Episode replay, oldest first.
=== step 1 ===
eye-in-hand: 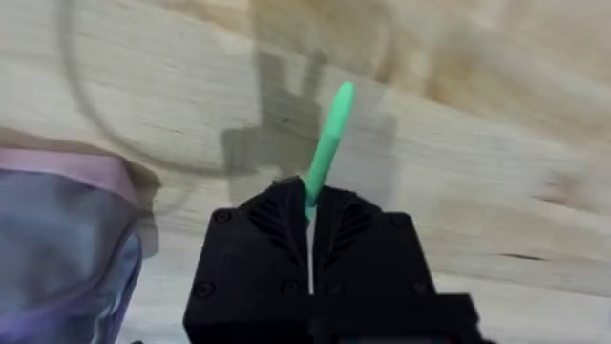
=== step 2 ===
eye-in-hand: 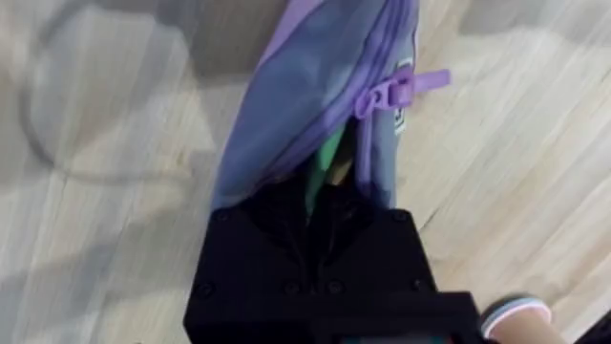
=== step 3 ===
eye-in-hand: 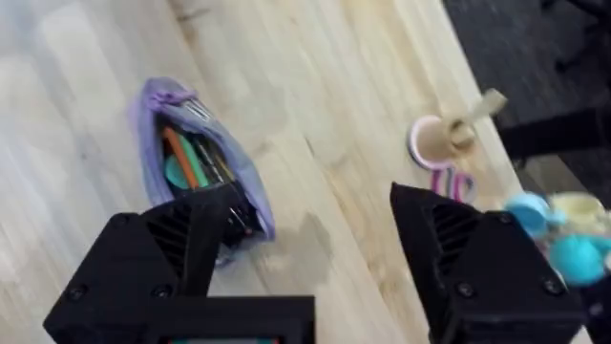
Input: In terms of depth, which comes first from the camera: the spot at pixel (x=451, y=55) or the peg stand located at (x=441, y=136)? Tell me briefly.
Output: Closer: the peg stand located at (x=441, y=136)
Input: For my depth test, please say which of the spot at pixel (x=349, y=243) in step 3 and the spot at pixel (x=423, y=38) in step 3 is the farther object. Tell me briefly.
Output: The spot at pixel (x=423, y=38) in step 3 lies farther out.
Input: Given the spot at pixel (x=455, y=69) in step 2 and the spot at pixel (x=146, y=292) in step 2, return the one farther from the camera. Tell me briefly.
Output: Looks like the spot at pixel (x=146, y=292) in step 2.
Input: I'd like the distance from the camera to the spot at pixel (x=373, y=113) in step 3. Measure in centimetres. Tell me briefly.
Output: I'd say 50.8 cm.
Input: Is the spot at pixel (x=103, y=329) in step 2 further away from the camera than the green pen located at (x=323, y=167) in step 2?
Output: yes
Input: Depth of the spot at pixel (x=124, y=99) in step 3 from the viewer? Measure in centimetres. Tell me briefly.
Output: It's about 40.2 cm away.
